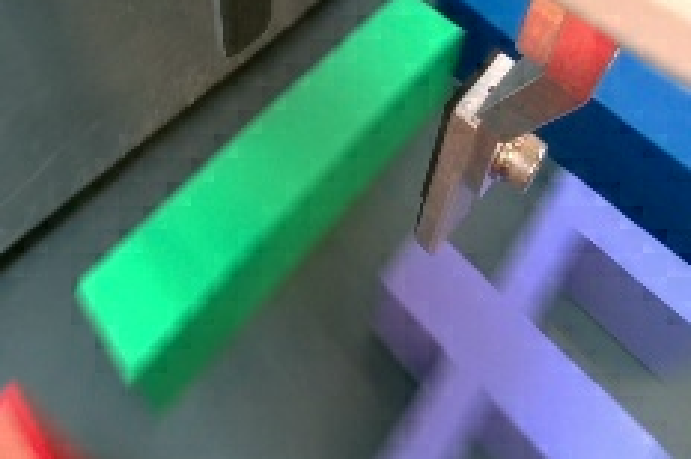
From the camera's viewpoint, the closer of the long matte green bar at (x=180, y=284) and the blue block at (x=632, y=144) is the long matte green bar.
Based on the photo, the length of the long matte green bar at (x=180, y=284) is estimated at 19.8 centimetres.
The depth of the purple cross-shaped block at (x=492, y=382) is 16.3 centimetres.
